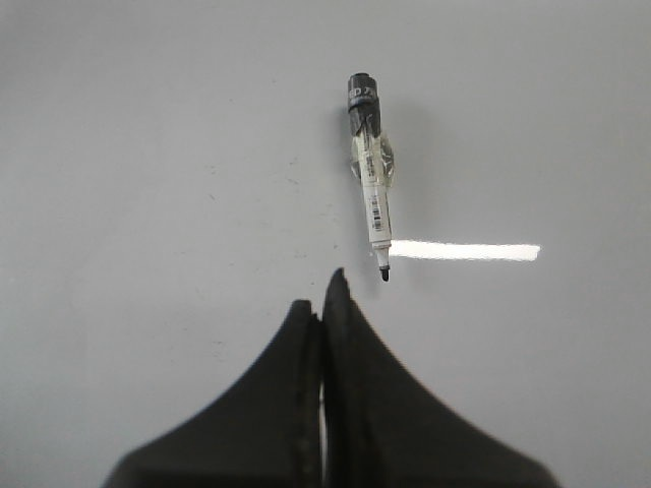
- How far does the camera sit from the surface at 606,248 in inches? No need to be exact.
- 13 inches
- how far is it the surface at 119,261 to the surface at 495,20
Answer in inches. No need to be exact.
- 12 inches
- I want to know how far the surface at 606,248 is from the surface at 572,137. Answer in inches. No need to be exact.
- 3 inches
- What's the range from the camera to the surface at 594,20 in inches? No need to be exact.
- 14 inches
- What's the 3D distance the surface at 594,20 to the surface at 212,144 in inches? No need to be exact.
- 11 inches
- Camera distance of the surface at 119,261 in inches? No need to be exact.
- 14 inches
